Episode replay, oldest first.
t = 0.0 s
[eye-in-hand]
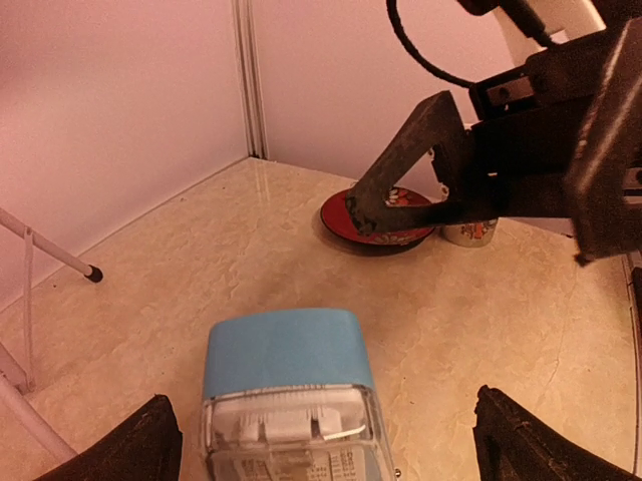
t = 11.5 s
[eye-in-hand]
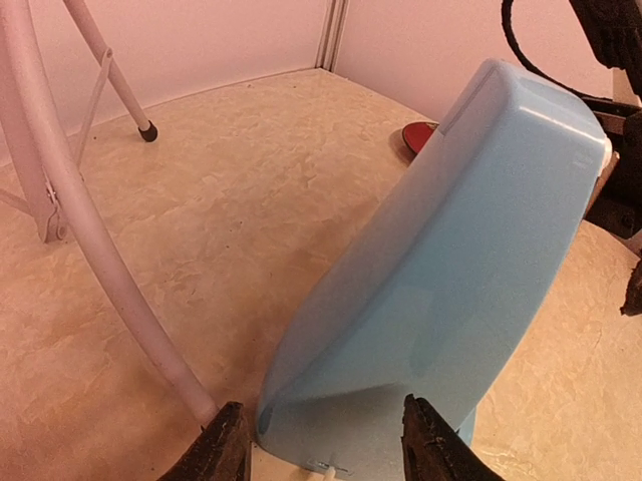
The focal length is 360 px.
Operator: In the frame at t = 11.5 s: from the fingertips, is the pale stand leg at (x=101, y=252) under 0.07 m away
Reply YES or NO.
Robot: NO
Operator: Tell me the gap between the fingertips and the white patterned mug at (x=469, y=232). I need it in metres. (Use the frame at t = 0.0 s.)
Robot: 0.376 m, roughly.
